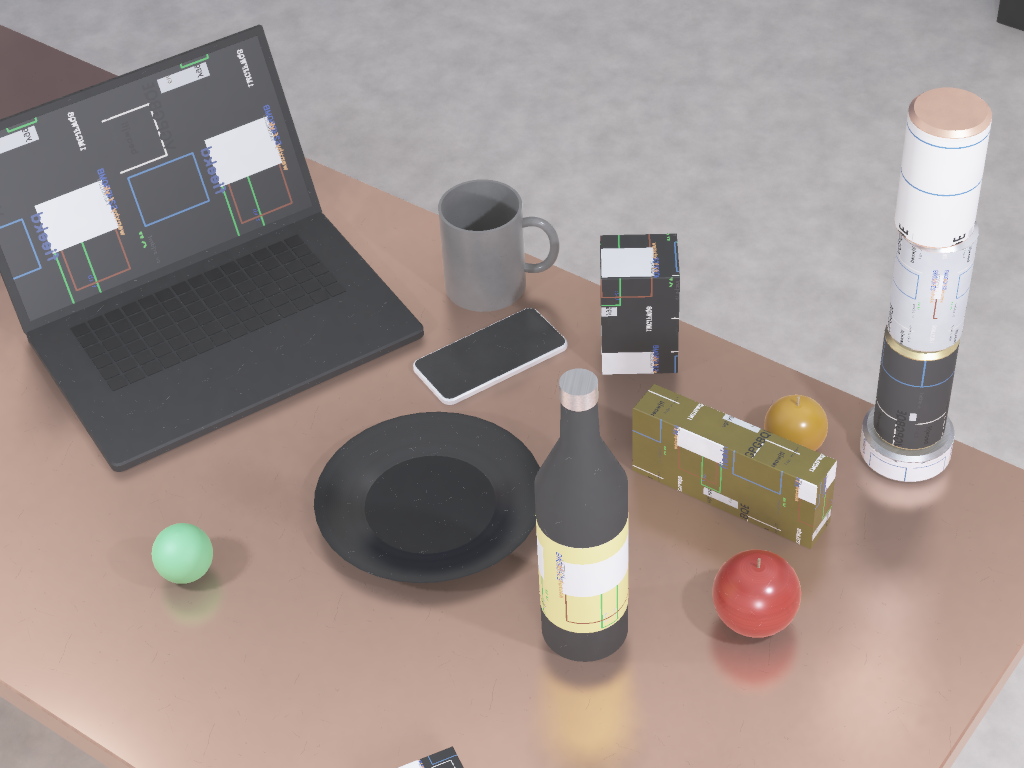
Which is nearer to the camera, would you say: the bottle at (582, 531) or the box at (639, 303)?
the bottle
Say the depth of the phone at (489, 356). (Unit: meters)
About 1.92 m.
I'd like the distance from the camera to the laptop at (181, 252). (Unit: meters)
The laptop at (181, 252) sits about 2.02 m away.
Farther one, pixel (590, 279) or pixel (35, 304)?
Probably pixel (590, 279).
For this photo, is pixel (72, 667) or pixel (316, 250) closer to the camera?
Pretty sure it's pixel (72, 667).
